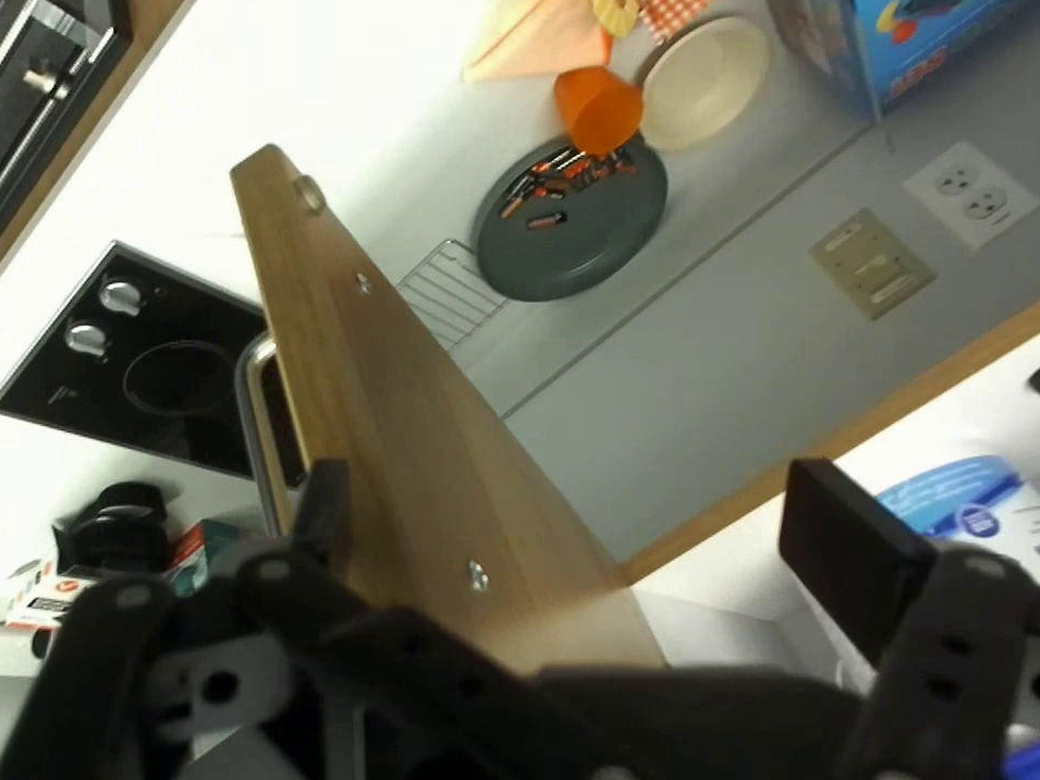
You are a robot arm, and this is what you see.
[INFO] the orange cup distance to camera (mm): 806
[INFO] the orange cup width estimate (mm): 82
